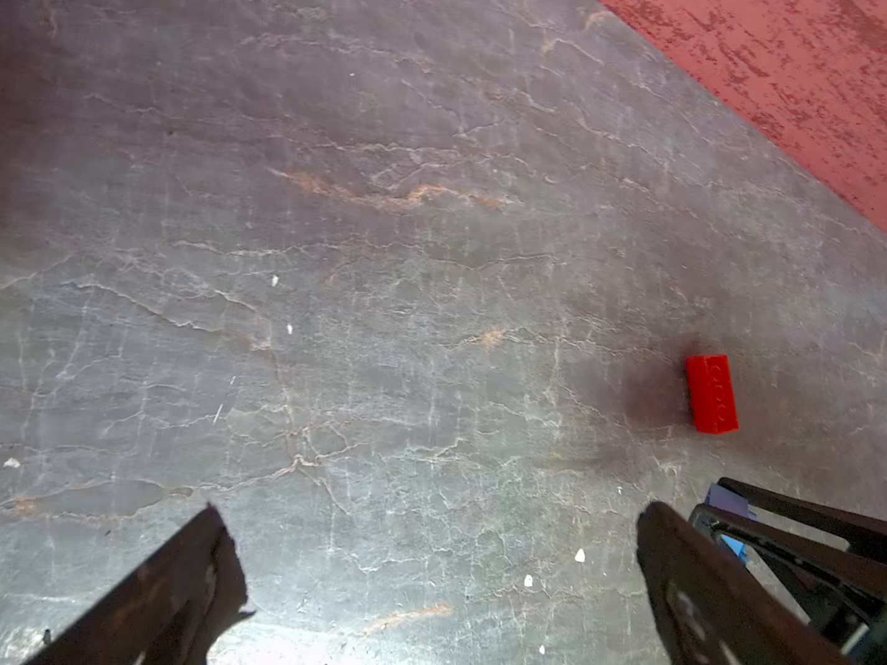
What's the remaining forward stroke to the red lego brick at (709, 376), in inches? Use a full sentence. The remaining forward travel before the fingers are even with the red lego brick at (709, 376) is 9.4 in.
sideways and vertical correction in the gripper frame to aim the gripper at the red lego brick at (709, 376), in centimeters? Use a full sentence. Aligning the claw with the red lego brick at (709, 376) in the tool frame takes 24.7 cm right and 14.7 cm down.
